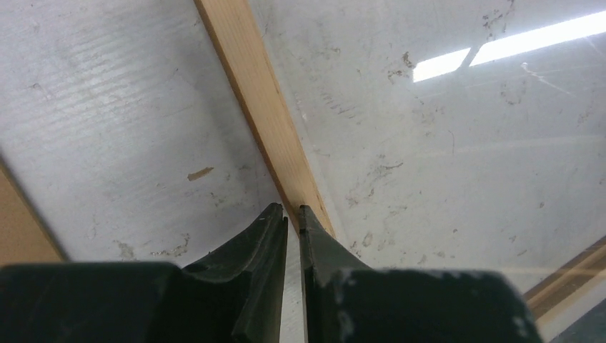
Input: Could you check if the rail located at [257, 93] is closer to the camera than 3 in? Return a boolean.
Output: False
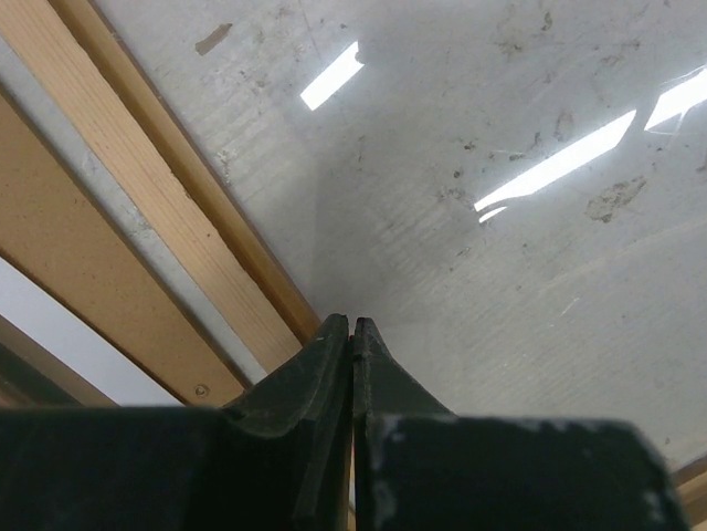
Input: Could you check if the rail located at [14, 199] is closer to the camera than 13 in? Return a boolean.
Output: True
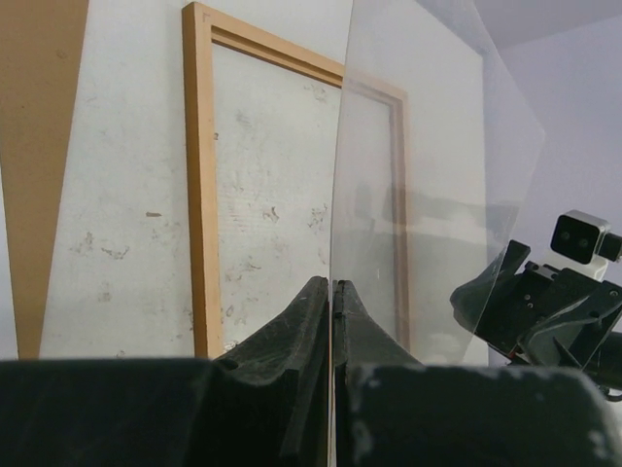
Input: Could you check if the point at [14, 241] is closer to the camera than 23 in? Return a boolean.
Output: True
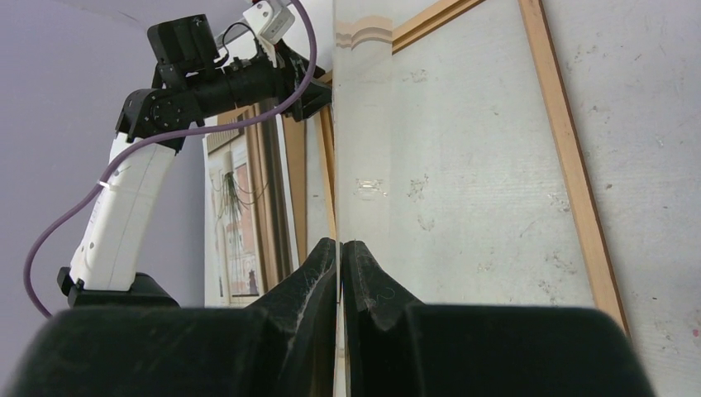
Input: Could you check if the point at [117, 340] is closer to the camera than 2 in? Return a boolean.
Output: True
